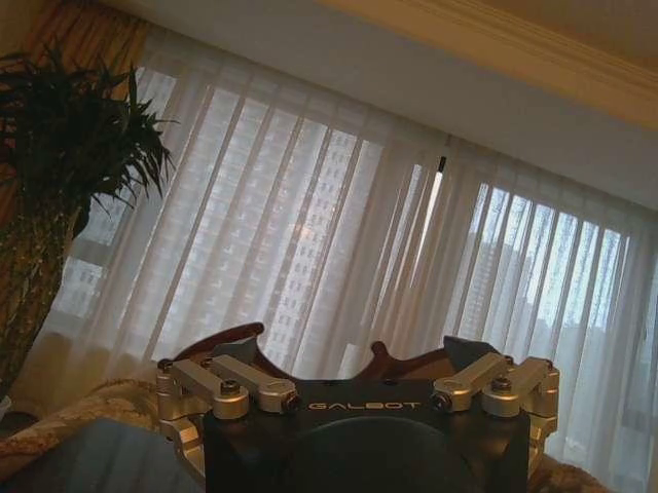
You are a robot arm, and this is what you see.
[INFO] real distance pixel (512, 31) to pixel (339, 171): 1.2 metres
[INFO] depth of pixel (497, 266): 2.6 metres
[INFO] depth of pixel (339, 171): 2.5 metres
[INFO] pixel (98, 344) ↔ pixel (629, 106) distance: 2.9 metres
